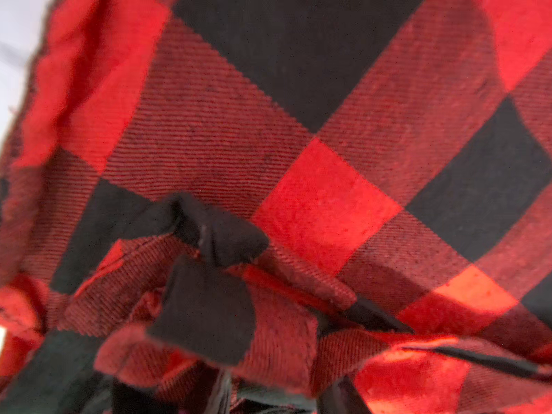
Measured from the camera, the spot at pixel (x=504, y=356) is 0.107 m away.
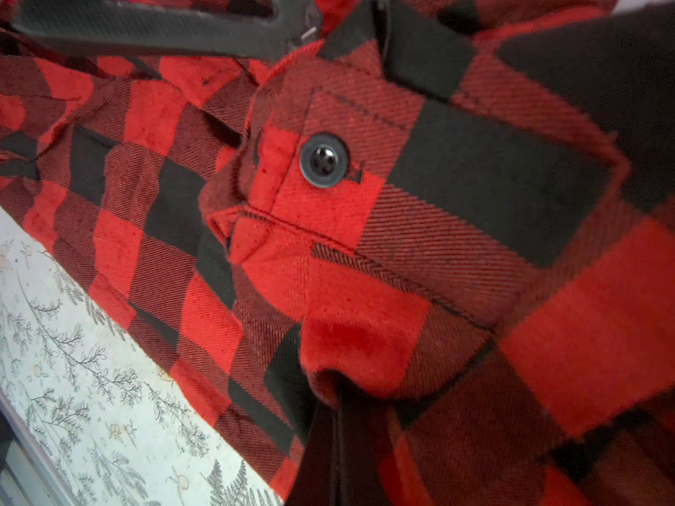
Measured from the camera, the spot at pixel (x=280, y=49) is 0.079 m away.
